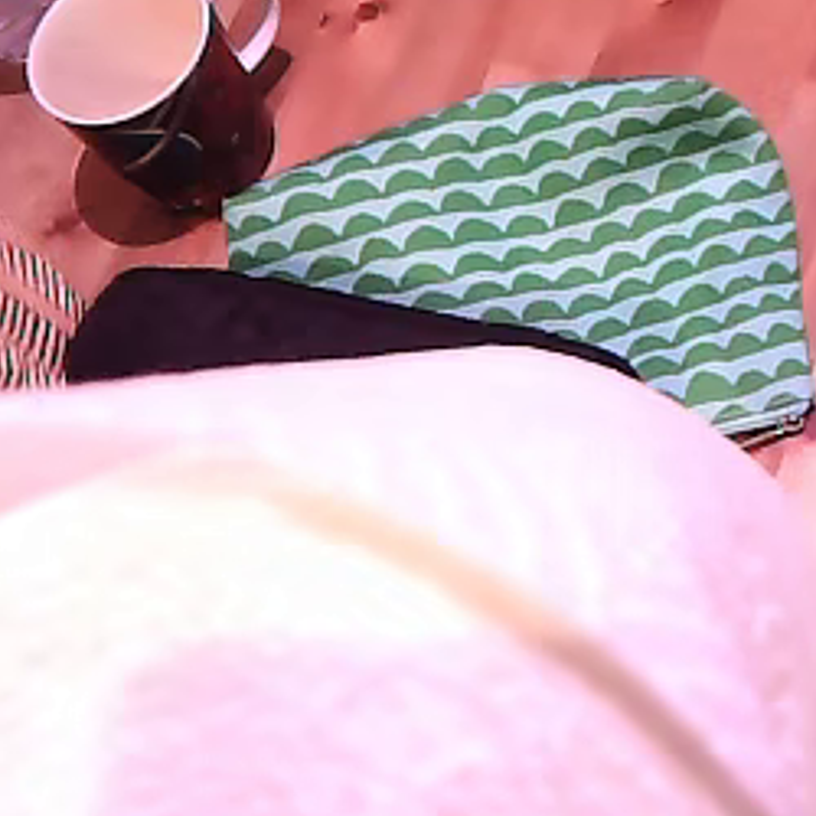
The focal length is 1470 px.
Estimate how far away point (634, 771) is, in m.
0.094
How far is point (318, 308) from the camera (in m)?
0.557
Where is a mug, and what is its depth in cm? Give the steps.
Pixel: (132, 66)
Opposite edges: (31, 83), (252, 83)
Apparent span = 252 - 31 = 221 px
True span ≈ 9.0 cm
Depth = focal length * true span / apparent span = 1470 * 9.0 / 221 = 59.9 cm
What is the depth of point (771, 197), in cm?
57.1
